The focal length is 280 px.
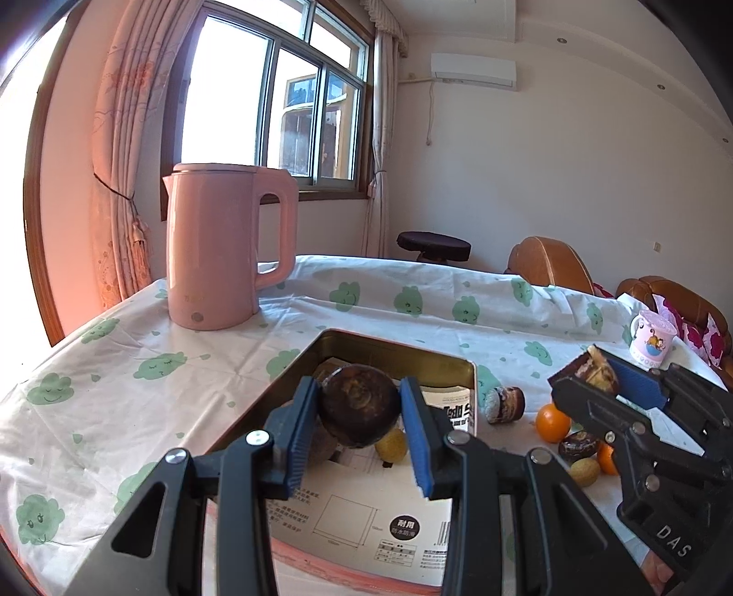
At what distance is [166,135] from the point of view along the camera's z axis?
677mm

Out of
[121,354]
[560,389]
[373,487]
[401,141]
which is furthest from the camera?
[401,141]

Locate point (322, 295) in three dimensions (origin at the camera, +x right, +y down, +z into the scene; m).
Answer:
(-0.055, -0.028, 0.418)

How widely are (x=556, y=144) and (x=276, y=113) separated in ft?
7.460

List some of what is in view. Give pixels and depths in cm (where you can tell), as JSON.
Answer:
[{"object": "pink cartoon mug", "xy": [650, 339]}, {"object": "dark round fruit", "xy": [360, 405], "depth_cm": 10.9}, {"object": "gold tin tray", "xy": [403, 355], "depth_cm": 25.9}, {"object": "stool", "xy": [433, 245], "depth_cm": 196.6}, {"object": "small yellow fruit", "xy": [391, 444], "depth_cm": 17.9}, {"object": "pink kettle", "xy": [224, 248], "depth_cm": 31.2}]

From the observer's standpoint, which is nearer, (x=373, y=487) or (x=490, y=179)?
(x=373, y=487)

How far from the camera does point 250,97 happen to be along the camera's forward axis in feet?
3.377

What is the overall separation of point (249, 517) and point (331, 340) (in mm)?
230

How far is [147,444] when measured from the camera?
0.161 metres

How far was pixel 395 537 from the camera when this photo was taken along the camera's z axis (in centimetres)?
13.0

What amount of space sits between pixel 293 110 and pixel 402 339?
168.7cm

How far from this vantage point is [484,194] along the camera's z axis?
2143 millimetres

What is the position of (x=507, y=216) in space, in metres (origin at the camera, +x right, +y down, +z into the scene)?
(1.319, -0.862, 2.128)

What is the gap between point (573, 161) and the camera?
5.396 feet

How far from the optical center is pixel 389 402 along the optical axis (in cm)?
11.2

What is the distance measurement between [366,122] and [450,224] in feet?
3.855

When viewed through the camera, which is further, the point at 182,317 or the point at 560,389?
the point at 182,317

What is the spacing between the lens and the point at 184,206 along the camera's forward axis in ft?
0.893
